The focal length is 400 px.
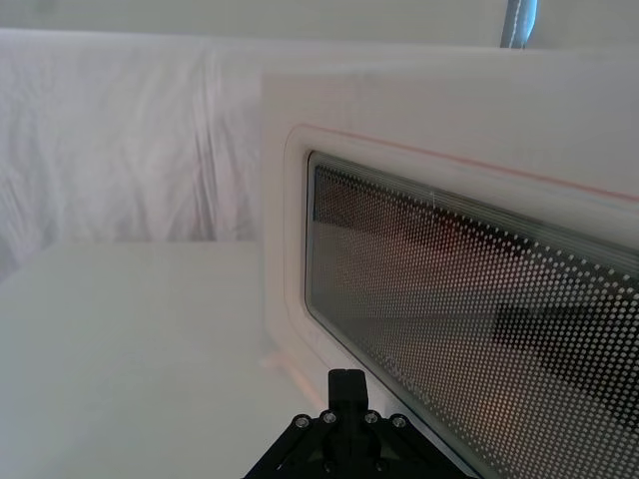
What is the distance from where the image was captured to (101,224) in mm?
669

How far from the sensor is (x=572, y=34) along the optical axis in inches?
34.80

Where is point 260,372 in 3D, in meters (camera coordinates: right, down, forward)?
(-0.056, 0.120, 0.358)

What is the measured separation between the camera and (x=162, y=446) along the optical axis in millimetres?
286

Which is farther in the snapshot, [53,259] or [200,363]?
[53,259]

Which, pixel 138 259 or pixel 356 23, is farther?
pixel 356 23

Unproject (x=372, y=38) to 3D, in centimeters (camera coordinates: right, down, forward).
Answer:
(10.8, -43.3, 84.2)

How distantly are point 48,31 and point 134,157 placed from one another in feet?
0.67

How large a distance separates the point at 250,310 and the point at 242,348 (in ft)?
0.21

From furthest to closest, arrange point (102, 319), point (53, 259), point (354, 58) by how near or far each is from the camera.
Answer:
1. point (354, 58)
2. point (53, 259)
3. point (102, 319)

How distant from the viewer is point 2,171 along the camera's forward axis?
0.62 m

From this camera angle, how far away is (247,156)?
0.65 meters

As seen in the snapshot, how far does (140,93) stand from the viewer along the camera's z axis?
0.60 meters

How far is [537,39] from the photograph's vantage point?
882 mm

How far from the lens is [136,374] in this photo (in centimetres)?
35.2

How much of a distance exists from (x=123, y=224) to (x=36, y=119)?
0.656 feet

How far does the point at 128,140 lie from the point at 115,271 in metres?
0.23

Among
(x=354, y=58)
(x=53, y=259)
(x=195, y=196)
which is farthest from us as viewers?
(x=195, y=196)

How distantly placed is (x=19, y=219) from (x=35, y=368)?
0.41m

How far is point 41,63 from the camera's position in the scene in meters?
0.58

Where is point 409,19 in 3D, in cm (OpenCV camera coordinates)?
(18.6, -47.0, 83.6)

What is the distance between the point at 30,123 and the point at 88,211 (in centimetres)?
15.4

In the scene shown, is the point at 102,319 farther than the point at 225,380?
Yes
